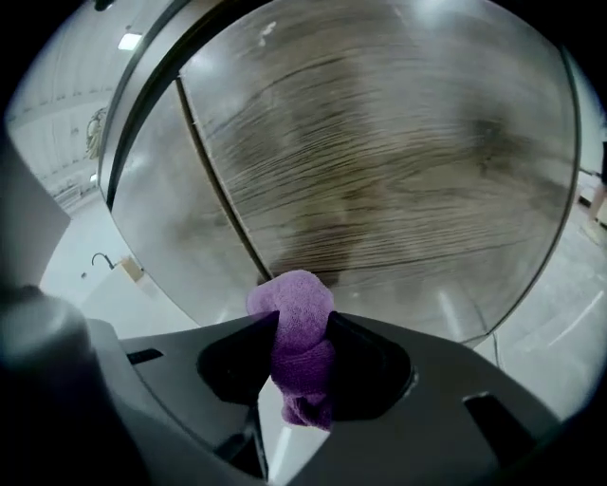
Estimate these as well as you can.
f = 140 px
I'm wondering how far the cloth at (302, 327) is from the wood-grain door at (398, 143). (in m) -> 0.116
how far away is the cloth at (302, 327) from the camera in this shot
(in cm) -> 7.7
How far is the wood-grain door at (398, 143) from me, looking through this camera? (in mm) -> 59
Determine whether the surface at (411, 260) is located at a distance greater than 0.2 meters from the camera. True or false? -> false
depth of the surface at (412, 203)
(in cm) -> 7.4
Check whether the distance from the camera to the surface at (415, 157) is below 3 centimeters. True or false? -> false
